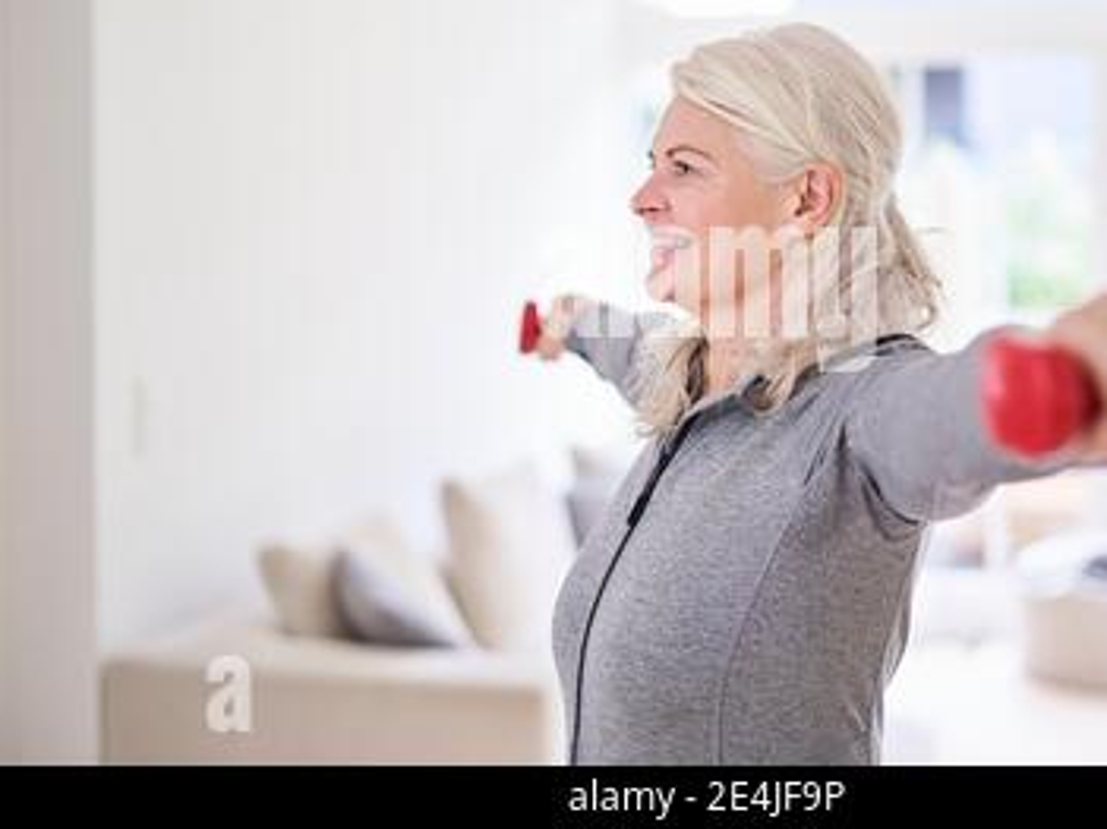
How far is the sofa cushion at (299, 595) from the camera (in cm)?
335.2
